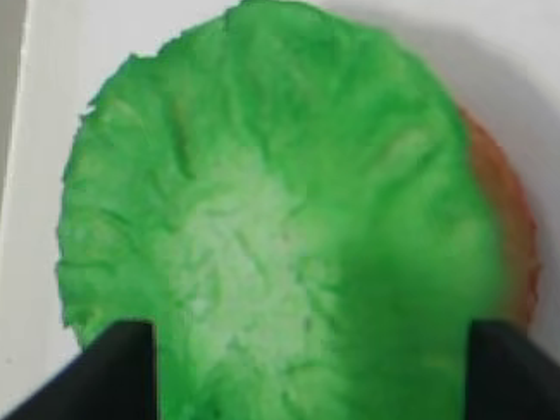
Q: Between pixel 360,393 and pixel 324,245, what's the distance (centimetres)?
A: 2.7
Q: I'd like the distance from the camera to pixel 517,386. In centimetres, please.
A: 9.6
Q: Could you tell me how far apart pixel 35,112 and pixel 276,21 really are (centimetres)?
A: 9.9
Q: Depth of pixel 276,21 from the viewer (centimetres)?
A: 16.1
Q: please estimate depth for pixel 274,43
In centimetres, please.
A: 16.1
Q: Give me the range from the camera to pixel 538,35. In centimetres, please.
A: 16.8
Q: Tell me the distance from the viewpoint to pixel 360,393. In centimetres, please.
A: 14.9
